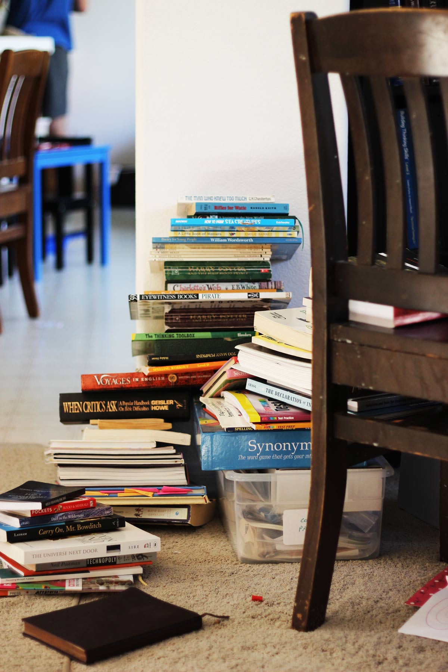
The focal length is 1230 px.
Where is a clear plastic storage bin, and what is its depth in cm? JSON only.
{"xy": [285, 512], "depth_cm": 180.4}
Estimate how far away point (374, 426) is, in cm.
150.2
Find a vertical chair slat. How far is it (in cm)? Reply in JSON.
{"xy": [423, 174], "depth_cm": 142.8}
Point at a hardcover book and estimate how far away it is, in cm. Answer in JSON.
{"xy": [111, 625], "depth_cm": 157.6}
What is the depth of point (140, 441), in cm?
195.4
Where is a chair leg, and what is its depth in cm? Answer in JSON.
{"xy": [320, 535], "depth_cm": 156.4}
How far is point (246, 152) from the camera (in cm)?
222.5
